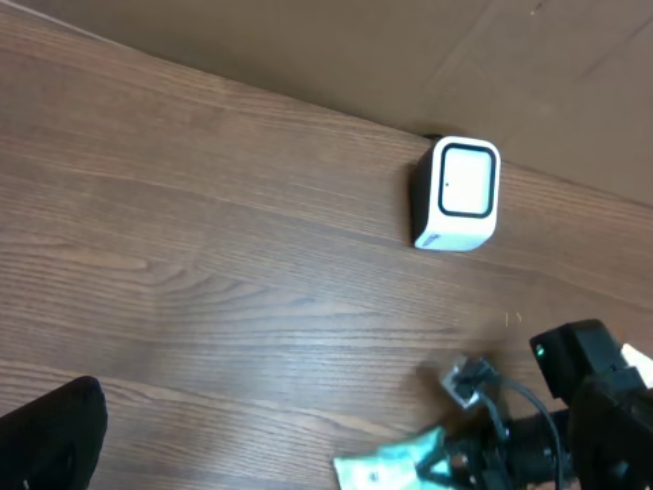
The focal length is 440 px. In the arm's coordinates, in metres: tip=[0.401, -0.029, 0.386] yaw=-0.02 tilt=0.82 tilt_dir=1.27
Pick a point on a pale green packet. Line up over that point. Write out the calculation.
Pale green packet: pixel (381, 470)
Where the gripper would land: (223, 394)
Gap right in the picture ≈ 0.171 m
Gap up in the picture ≈ -0.077 m
Picture right, in the arm's axes = (cos(yaw), sin(yaw)) = (cos(-0.02), sin(-0.02)) = (1.000, -0.020)
Picture up, in the arm's axes = (-sin(yaw), cos(yaw)) = (0.020, 1.000)
Move = gap right × picture right + gap up × picture up = 0.171 × (1.000, -0.020) + (-0.077) × (0.020, 1.000) = (0.169, -0.080) m
Goal = tip + move = (0.401, -0.029) + (0.169, -0.080) = (0.570, -0.109) m
Distance to move = √(0.169² + (-0.080)²) = 0.187 m
Lined up to begin with (within 0.02 m)? 0.187 ≥ 0.02, so no
